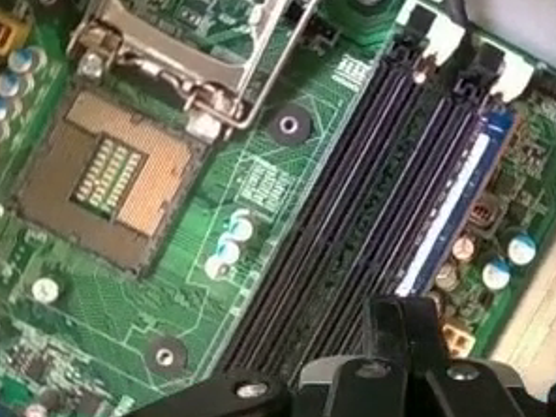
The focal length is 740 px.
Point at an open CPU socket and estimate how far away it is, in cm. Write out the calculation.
Pixel: (113, 175)
Edge pixels: (40, 146), (173, 212)
Size in pixels = √((173 - 40)² + (212 - 146)²) = 148 px
Real size ≈ 4.1 cm
Depth = focal length × real size / size in pixels = 740 × 4.1 / 148 = 20.5 cm
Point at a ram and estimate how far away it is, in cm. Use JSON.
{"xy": [457, 201], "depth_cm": 20.2}
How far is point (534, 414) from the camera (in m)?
0.11
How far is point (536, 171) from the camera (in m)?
0.21
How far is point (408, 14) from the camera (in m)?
0.21
